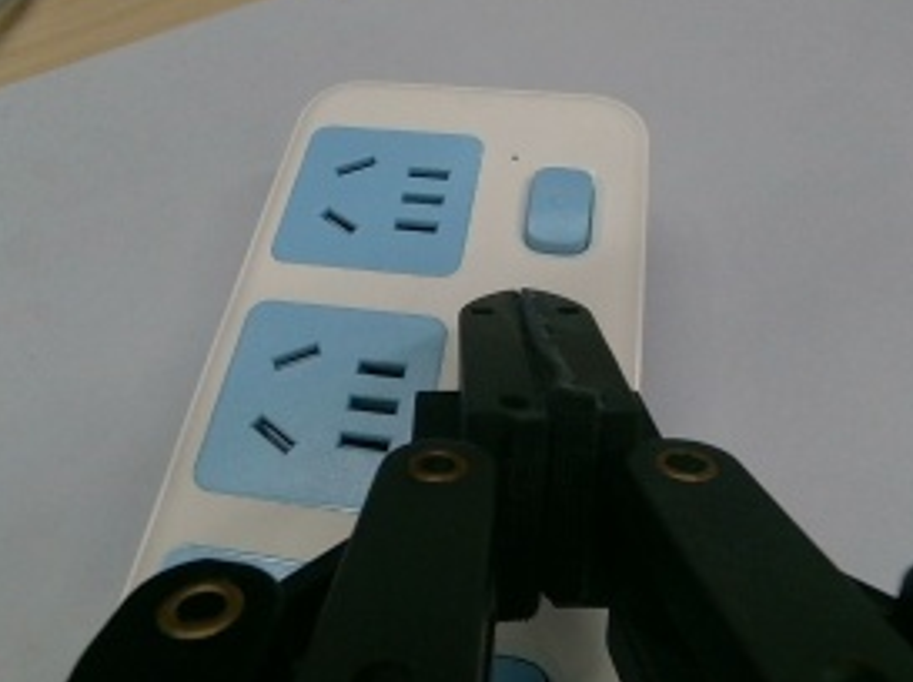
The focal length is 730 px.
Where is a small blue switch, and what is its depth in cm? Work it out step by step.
Pixel: (556, 212)
Opposite edges: (526, 212), (593, 212)
Apparent size = 593 - 526 = 67 px
Actual size ≈ 1.2 cm
Distance from the camera = focal length × actual size / apparent size = 730 × 1.2 / 67 = 13.1 cm
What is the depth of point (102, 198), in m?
0.178
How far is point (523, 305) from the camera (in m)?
0.100
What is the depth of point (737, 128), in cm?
17.5
